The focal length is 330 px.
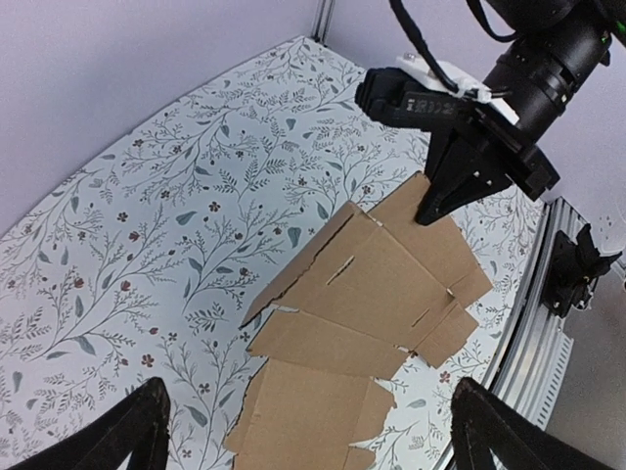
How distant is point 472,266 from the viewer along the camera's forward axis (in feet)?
1.051

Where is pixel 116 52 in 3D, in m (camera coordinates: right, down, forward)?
(-0.287, -0.264, 0.392)

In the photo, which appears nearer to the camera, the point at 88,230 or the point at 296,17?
the point at 88,230

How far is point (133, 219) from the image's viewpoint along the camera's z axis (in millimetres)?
443

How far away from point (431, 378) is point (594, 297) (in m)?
0.461

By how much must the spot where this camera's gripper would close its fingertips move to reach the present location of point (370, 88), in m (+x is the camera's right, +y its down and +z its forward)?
(0.030, -0.124, 0.064)

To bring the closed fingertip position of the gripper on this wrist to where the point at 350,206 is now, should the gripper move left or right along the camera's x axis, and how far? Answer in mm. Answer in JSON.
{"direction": "right", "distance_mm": 27}

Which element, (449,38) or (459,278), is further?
(449,38)

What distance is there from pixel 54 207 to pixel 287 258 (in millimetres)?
386

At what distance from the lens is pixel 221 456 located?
1.062ft

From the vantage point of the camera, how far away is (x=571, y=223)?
61.5cm

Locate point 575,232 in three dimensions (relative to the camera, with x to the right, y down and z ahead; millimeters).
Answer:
(615, 6, 605)

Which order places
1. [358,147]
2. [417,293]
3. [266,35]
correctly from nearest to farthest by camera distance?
[417,293]
[358,147]
[266,35]

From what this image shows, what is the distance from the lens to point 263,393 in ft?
0.809

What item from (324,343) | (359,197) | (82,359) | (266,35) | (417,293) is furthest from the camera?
(266,35)

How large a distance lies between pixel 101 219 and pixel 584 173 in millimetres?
952

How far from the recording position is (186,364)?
0.369 meters

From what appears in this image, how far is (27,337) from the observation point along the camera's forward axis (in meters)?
0.331

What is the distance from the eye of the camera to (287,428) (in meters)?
0.267

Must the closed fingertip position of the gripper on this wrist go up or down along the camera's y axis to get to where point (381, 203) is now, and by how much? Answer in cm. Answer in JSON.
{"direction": "up", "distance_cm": 7.1}

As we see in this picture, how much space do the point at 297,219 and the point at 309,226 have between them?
0.020 meters

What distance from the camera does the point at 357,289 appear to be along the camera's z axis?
259 millimetres

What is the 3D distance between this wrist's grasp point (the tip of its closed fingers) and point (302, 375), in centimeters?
19.6

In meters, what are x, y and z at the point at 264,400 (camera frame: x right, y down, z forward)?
(-0.037, 0.140, 0.248)

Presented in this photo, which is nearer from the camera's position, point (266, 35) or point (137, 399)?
point (137, 399)

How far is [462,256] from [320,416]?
0.211 m

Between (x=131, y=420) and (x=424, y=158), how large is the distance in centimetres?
62.5
